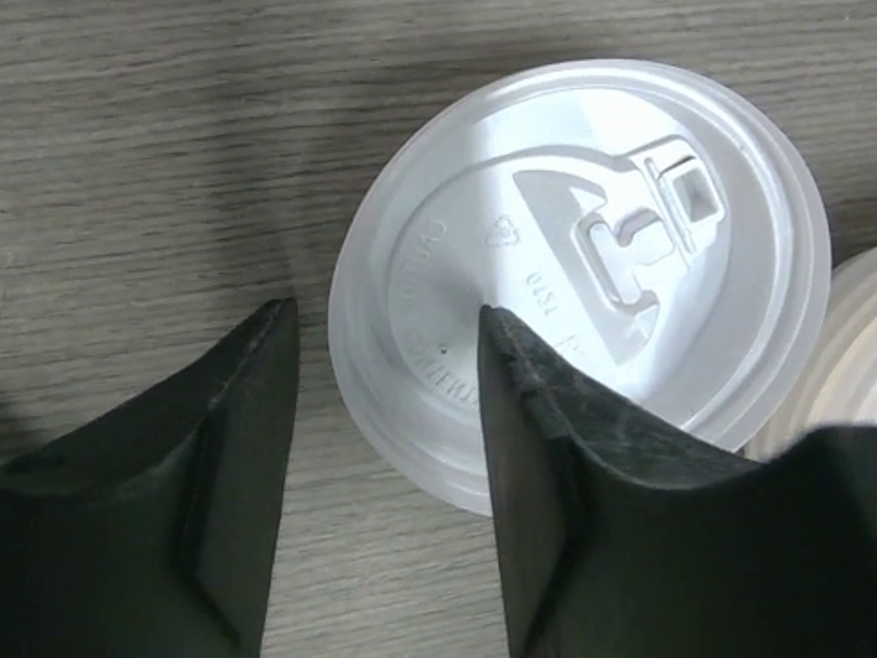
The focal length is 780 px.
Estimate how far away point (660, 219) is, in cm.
14.9
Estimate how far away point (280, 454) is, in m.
0.120
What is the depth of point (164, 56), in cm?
13.2
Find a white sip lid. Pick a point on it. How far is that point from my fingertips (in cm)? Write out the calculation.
Where the fingertips would meet: pixel (385, 325), depth ~ 14.9 cm
White sip lid: pixel (596, 201), depth ~ 14.6 cm
Ahead = object depth - fingertip depth = 14.6 - 14.9 = -0.3 cm
Right of the fingertips ~ 4.0 cm
Down from the fingertips ~ -2.4 cm
Distance = sqrt(ahead**2 + right**2 + down**2) = sqrt((-0.3)**2 + 4.0**2 + (-2.4)**2) = 4.7 cm
